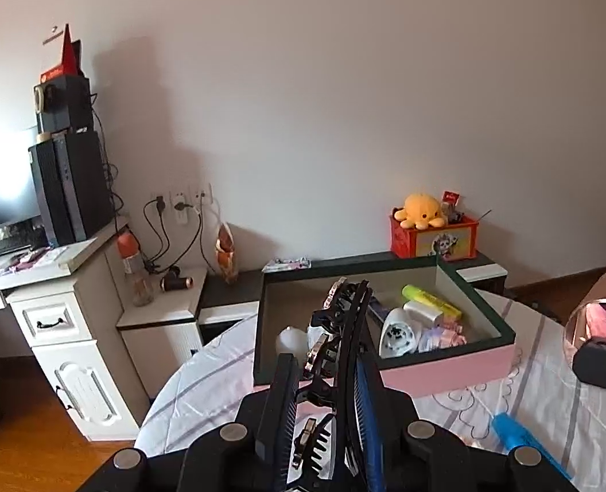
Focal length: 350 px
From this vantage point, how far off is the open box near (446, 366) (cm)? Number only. 32.3
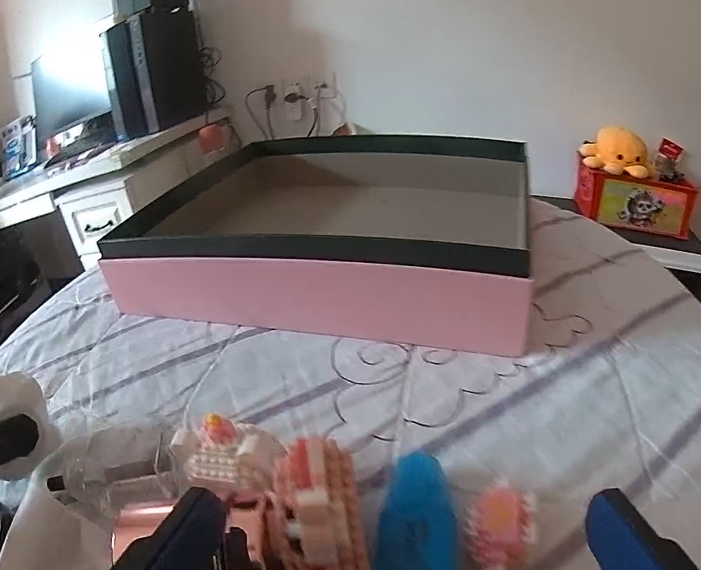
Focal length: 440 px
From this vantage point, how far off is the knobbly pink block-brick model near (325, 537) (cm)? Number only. 9.5
